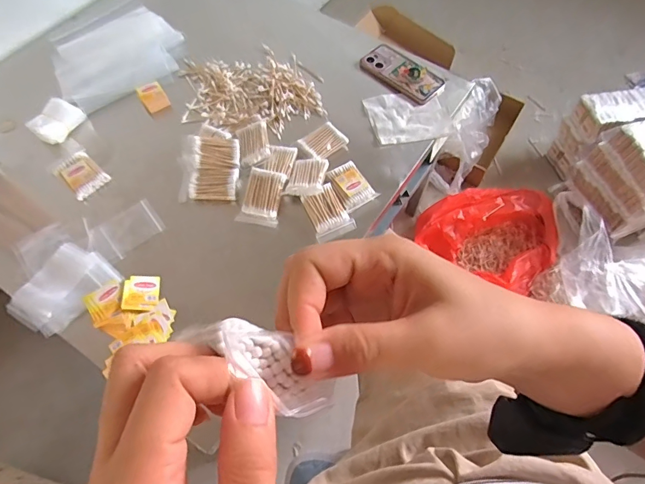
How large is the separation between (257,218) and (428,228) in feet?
1.847

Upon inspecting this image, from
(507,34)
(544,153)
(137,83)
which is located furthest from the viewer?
(507,34)

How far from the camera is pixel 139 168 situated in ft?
2.359

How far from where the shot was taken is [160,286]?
24.63 inches

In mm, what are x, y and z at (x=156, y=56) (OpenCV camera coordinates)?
(-310, -347, 815)

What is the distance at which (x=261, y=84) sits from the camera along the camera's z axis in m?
0.783

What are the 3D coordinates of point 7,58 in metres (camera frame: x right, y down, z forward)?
(-0.588, -0.343, 0.829)

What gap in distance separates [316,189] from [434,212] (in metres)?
0.550

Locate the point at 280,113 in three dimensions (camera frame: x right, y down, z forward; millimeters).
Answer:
(-74, -230, 770)

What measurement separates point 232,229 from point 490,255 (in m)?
0.706

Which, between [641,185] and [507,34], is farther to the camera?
[507,34]

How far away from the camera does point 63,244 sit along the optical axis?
2.119 feet

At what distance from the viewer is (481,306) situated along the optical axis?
19.0cm

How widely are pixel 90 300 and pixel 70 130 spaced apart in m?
0.310

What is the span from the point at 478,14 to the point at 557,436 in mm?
1665

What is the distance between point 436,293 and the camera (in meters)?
0.192

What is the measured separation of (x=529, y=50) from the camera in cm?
140.0

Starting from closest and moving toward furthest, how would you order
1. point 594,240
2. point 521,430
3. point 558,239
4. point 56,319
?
1. point 521,430
2. point 56,319
3. point 594,240
4. point 558,239

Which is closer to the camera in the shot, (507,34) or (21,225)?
(21,225)

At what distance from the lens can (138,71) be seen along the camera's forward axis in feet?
2.641

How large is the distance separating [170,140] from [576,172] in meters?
1.013

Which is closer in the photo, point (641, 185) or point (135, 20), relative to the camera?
point (135, 20)

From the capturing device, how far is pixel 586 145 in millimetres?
1108
